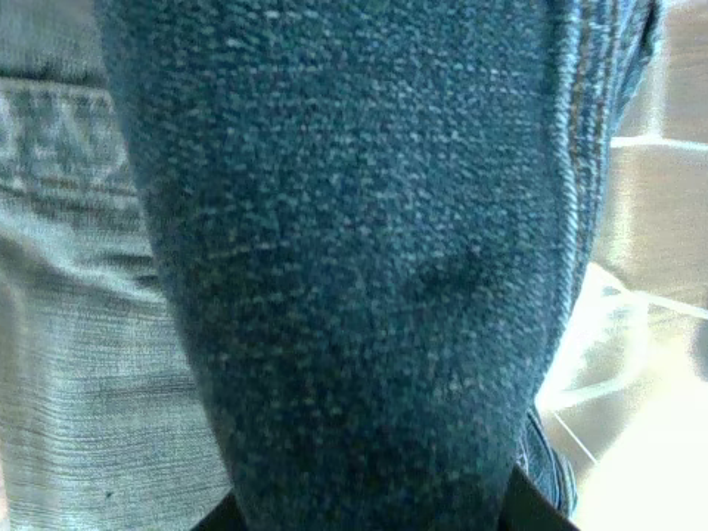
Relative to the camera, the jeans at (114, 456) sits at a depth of 22.3 cm.
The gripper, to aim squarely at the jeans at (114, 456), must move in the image down.
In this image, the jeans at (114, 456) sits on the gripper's left.
